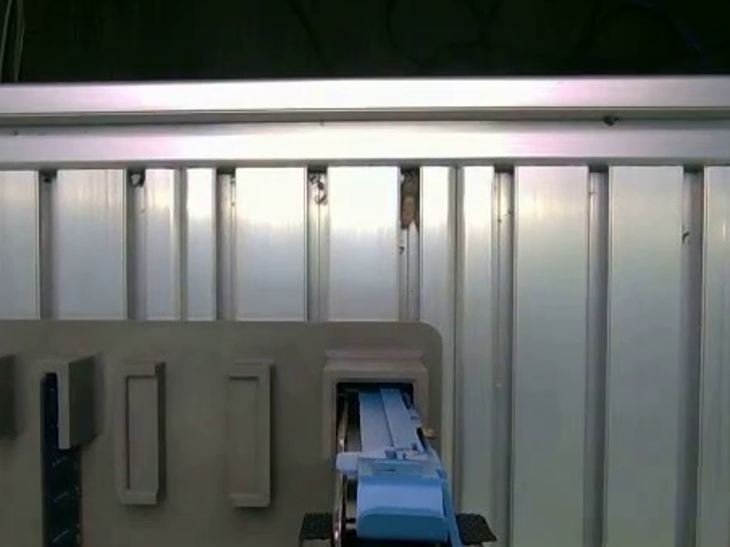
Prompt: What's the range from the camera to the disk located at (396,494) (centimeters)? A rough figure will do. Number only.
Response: 12

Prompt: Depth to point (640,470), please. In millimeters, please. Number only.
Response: 275

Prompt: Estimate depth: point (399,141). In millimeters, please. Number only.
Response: 278

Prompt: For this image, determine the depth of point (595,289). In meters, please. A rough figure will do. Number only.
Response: 0.28

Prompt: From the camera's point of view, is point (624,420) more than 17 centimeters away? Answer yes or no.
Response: yes

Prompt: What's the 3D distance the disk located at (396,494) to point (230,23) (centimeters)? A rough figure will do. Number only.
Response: 112

